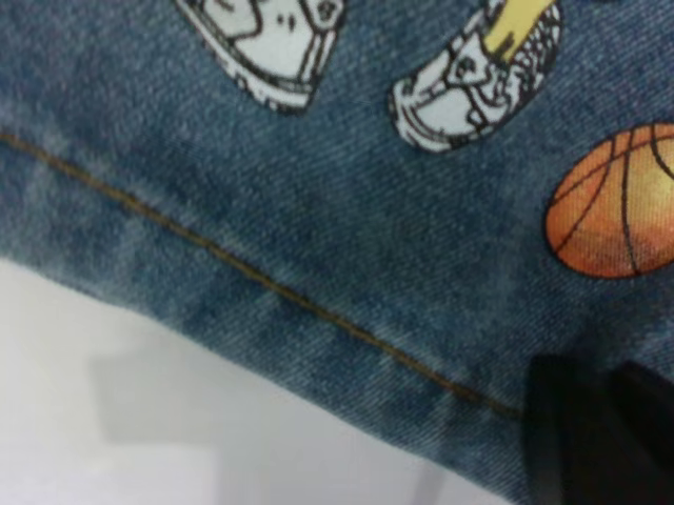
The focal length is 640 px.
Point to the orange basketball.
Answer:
(617, 205)

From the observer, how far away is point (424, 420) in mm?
132

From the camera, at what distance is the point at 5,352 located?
0.13 metres

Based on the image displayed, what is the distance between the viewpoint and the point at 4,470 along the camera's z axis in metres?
0.14
